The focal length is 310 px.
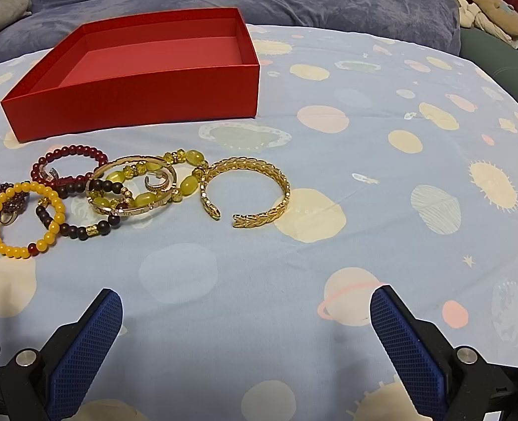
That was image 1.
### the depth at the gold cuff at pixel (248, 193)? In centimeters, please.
It's roughly 20.4 cm from the lens.

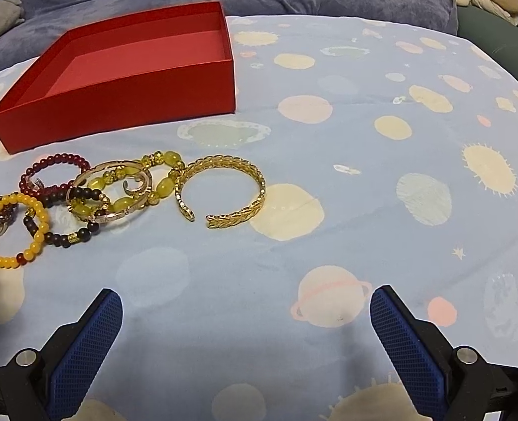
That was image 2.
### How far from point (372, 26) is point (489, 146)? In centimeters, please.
Approximately 32.1 cm.

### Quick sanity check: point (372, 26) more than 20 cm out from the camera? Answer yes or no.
Yes.

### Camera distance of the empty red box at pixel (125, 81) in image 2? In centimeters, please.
21.2 cm or so.

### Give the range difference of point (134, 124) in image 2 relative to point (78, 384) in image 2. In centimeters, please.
Around 17.3 cm deeper.

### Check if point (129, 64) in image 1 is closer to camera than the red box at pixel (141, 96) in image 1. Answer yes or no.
No.

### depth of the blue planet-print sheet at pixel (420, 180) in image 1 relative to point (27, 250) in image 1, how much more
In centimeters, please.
6.8 cm more distance.

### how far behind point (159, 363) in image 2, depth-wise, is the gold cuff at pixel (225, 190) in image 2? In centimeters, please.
The gap is 7.0 cm.

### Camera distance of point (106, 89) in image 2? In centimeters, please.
Its depth is about 21.2 cm.

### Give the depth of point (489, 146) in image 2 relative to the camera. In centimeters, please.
Maybe 23.8 cm.

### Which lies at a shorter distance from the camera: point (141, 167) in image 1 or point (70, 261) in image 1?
Closer: point (70, 261) in image 1

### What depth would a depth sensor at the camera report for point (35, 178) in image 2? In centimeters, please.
I'd say 21.2 cm.

